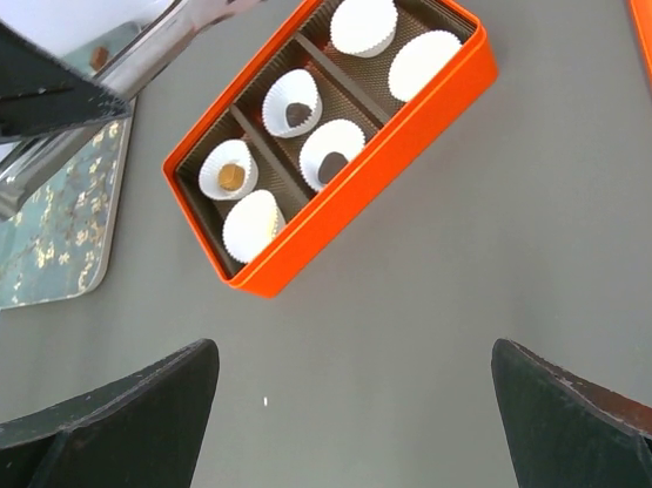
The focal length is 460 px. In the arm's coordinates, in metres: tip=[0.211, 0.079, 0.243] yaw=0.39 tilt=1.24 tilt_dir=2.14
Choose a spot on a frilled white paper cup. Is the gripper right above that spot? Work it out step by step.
Frilled white paper cup: pixel (421, 59)
Spot straight below the gripper: (500, 398)
Offset right in the image ≈ -0.035 m
Offset up in the image ≈ 0.302 m
Image right, in the arm's axes = (cos(yaw), sin(yaw)) = (cos(0.39), sin(0.39)) = (0.925, 0.380)
Image up, in the arm's axes = (-sin(yaw), cos(yaw)) = (-0.380, 0.925)
Move = offset right × image right + offset up × image up = -0.035 × (0.925, 0.380) + 0.302 × (-0.380, 0.925) = (-0.147, 0.266) m
New position = tip + move = (0.211, 0.079) + (-0.147, 0.266) = (0.064, 0.345) m
Length of the move = √((-0.147)² + 0.266²) = 0.304 m
Lined up (within 0.02 m)? 0.304 ≥ 0.02, so no
